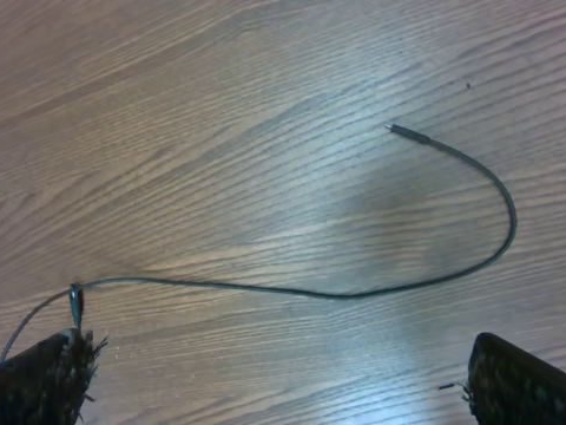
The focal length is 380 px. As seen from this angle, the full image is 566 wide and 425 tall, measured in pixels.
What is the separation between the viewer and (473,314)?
0.359 m

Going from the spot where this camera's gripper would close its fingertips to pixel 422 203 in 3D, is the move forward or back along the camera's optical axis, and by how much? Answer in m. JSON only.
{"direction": "forward", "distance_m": 0.262}

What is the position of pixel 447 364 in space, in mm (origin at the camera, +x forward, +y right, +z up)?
(369, 160, -147)

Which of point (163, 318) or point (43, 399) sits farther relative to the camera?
point (163, 318)

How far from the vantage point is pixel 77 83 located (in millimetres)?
423

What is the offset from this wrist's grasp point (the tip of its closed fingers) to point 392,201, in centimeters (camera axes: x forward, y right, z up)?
(26.8, 10.3, 4.5)

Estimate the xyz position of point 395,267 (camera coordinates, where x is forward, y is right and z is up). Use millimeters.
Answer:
(370, 109, -53)

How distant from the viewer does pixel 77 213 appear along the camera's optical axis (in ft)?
1.450

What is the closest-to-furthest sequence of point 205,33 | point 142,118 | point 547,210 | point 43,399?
point 43,399 → point 547,210 → point 205,33 → point 142,118

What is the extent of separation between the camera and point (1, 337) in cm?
48.9

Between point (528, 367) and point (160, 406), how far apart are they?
46.3 cm

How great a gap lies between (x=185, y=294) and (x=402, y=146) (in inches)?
10.82

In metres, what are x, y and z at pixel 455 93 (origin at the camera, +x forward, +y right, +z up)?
(0.340, 0.155, 0.107)

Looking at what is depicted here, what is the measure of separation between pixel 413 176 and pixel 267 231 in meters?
0.153

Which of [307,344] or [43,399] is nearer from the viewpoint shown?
[43,399]

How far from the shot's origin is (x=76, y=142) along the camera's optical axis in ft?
1.416

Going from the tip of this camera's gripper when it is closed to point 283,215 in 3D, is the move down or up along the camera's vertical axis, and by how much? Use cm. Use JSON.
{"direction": "up", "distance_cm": 3.2}

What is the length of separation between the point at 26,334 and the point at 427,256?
48.7cm

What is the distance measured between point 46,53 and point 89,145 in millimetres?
114

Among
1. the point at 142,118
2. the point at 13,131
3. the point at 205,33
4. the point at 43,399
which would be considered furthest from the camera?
the point at 13,131

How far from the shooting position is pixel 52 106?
433 millimetres

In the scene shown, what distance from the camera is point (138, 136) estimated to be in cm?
41.4

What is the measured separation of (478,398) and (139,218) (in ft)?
1.291

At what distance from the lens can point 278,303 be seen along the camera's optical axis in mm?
400

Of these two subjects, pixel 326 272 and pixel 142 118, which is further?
pixel 142 118

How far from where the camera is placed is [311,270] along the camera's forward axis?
38.8 cm

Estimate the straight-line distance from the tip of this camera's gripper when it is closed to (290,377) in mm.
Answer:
342
